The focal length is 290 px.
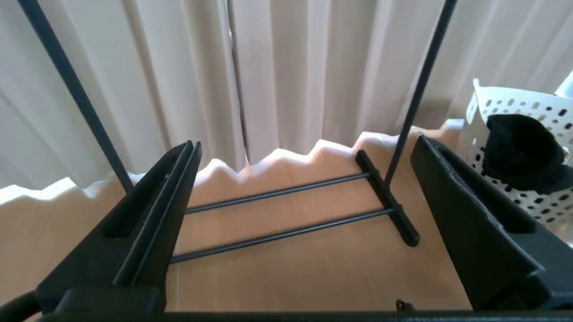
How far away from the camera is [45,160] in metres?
0.894

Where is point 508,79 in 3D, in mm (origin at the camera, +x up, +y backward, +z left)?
(318, -1140, -888)

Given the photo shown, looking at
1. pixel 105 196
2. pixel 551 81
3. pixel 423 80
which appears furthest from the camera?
pixel 551 81

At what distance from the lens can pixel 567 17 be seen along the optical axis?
3.281ft

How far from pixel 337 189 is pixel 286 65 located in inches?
17.81

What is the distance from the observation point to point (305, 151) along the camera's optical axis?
1.111 meters

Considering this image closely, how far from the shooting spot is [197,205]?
3.250 feet

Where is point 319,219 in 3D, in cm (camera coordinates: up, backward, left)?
(-19.2, -94.2, -11.6)

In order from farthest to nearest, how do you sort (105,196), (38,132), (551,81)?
(551,81) > (105,196) > (38,132)

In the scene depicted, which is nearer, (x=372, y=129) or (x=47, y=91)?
(x=47, y=91)

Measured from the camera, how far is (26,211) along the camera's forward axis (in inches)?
39.10

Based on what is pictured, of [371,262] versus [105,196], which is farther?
[105,196]

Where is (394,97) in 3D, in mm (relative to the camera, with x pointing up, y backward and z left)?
(225, -1060, -404)

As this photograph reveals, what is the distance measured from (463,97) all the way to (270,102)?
2.541ft

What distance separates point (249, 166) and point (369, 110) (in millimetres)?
489

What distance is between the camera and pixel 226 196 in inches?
39.96

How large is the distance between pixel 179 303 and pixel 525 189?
34.29 inches

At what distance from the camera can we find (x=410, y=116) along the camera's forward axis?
0.770 meters

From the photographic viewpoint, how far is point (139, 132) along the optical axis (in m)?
0.894

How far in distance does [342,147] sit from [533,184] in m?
0.632

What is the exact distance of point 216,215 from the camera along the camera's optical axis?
961mm

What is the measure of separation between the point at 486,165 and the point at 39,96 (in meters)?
1.136

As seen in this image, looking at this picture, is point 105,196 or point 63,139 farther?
point 105,196
